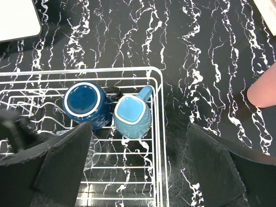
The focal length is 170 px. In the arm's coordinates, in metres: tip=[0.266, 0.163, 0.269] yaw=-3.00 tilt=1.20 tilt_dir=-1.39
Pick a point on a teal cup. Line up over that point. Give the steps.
Teal cup: at (131, 114)
Going straight down, the gripper lands at: (149, 148)
Gap right in the picture ≈ -0.024 m
Gap up in the picture ≈ 0.048 m
Picture right, in the arm's axes = (cos(yaw), sin(yaw)) = (cos(-3.00), sin(-3.00)) = (-0.990, -0.141)
Picture up, in the arm's axes = (-sin(yaw), cos(yaw)) = (0.141, -0.990)
Move = gap right × picture right + gap up × picture up = -0.024 × (-0.990, -0.141) + 0.048 × (0.141, -0.990) = (0.031, -0.044) m
New position = tip + move = (0.266, 0.163) + (0.031, -0.044) = (0.297, 0.119) m
Distance to move = √(0.031² + (-0.044)²) = 0.054 m
Lined up already (within 0.02 m)? 0.054 ≥ 0.02, so no
